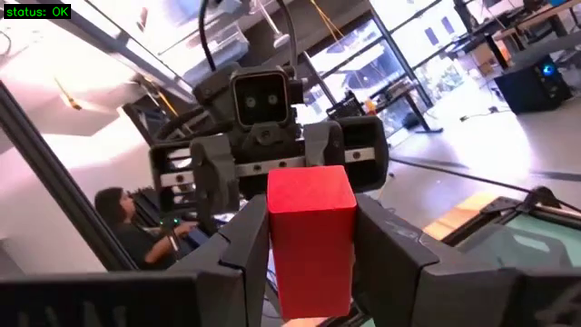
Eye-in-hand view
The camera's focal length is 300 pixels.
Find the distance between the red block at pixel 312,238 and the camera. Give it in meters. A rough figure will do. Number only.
0.1
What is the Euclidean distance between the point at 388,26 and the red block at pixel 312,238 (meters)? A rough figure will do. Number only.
5.3
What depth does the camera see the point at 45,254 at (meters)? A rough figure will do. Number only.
3.3
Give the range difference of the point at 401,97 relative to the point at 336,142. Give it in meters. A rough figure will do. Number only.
4.3
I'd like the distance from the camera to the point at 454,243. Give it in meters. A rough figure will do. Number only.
0.6
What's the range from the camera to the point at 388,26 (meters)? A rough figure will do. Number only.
4.7
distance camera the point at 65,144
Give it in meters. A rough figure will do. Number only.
3.6
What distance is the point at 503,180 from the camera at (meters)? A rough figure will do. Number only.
2.3
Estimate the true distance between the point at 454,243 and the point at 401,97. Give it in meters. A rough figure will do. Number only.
4.3
